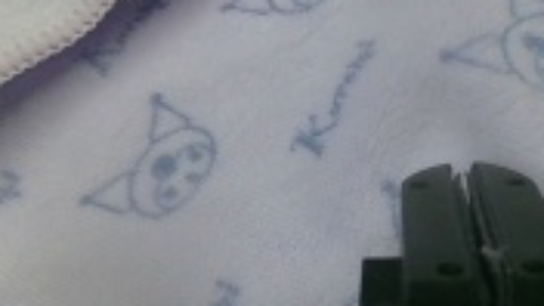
Input: Tell me the distance from the viewpoint to the spot at (57, 4).
Output: Close to 18.1 cm.
Input: Could you check which is nearer to the camera, the spot at (20, 140) or the spot at (146, 276)?
Output: The spot at (146, 276), by the look of it.
Input: Depth-wise, the spot at (418, 81) or the spot at (4, 125): which comes first?
Output: The closer one is the spot at (418, 81).
Input: In this picture, how far from the camera is the spot at (193, 193)?
Output: I'd say 13.5 cm.
Input: What is the distance between the spot at (57, 4) and the spot at (78, 282), measured point to point?
Output: 8.0 cm or so.
Input: Let me know the depth of the spot at (78, 282).
Output: 13.2 cm from the camera.
